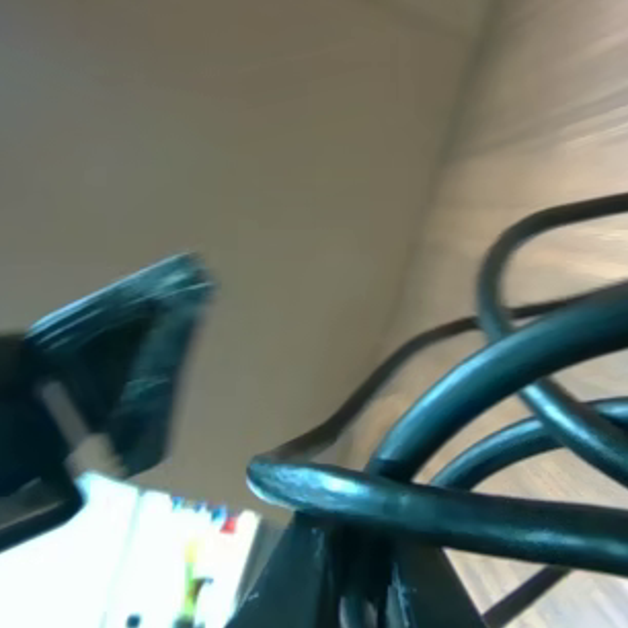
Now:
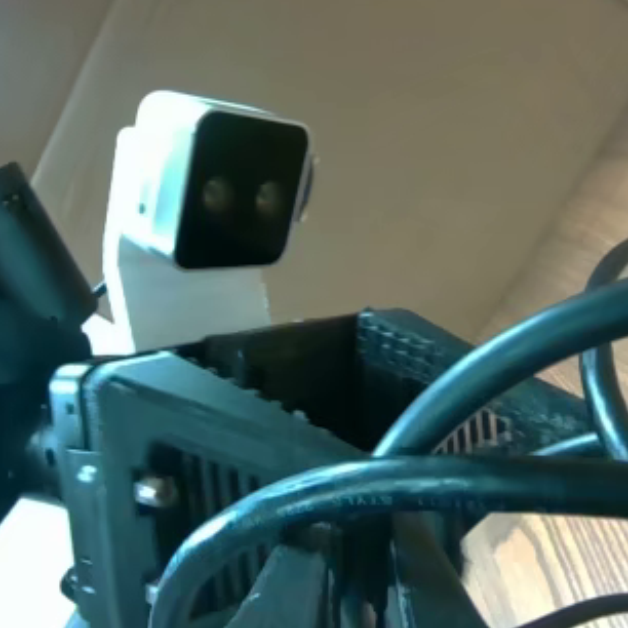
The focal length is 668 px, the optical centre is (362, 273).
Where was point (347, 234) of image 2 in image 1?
[223, 299]
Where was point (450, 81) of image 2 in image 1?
[283, 126]
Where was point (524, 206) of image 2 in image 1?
[386, 227]
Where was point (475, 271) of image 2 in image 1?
[357, 302]
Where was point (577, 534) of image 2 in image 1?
hidden
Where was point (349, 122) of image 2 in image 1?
[196, 188]
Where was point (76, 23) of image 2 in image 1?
out of view
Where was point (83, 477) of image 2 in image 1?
moved
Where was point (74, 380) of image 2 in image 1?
moved
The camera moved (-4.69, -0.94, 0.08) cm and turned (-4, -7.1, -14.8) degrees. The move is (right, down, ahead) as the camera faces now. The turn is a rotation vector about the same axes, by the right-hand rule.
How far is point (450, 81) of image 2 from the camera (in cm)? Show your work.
In image 1: (283, 126)
Lens distortion: small
With the camera's turn undone = (283, 126) rotated by (4, 7.1, 14.8) degrees = (411, 72)
Disparity in x = 411 - 450 = -39 px
Pixels from centre = 411 - 362 = 49 px
Depth = (focal length * move right - pixels from centre * move ahead) / disparity = (668 * (-4.69) - 49 * 0.08) / (-39) = (-3132.92 - 3.92) / (-39) = -3136.84 / (-39) = 80.4 cm
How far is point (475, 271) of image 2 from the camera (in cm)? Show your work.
In image 1: (357, 302)
Lens distortion: small
With the camera's turn undone = (357, 302) rotated by (4, 7.1, 14.8) degrees = (438, 264)
Disparity in x = 438 - 475 = -37 px
Pixels from centre = 438 - 362 = 76 px
Depth = (focal length * move right - pixels from centre * move ahead) / disparity = (668 * (-4.69) - 76 * 0.08) / (-37) = (-3132.92 - 6.08) / (-37) = -3139 / (-37) = 84.8 cm
